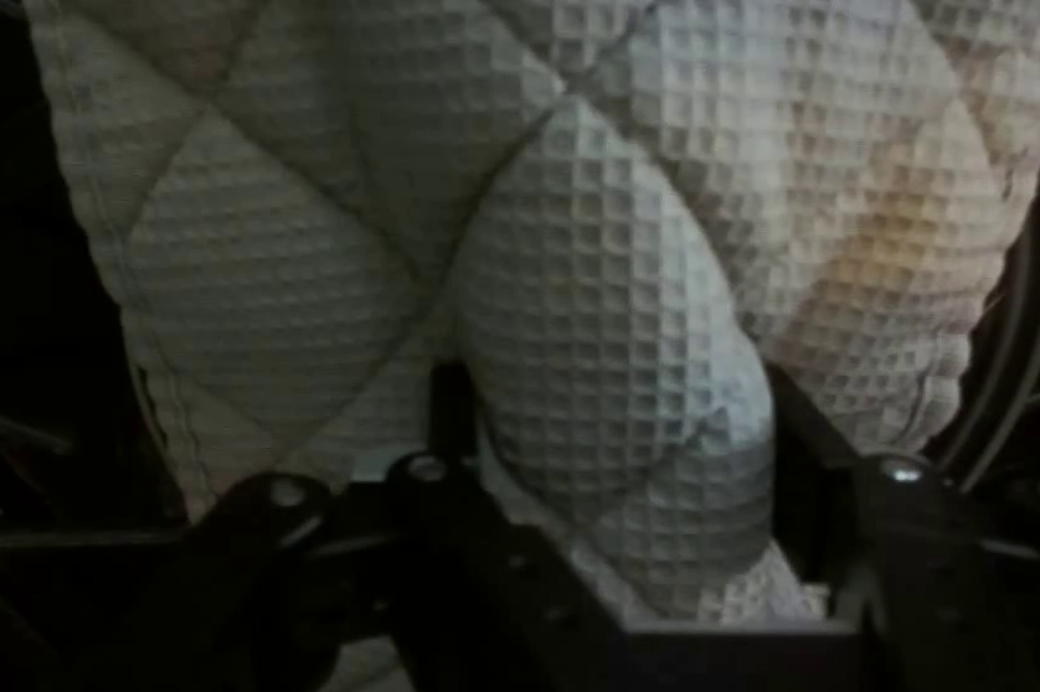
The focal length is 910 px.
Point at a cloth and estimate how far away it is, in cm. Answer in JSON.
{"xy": [597, 135], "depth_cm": 12.5}
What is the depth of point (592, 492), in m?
0.144
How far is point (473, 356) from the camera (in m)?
0.144
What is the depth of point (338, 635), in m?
0.119
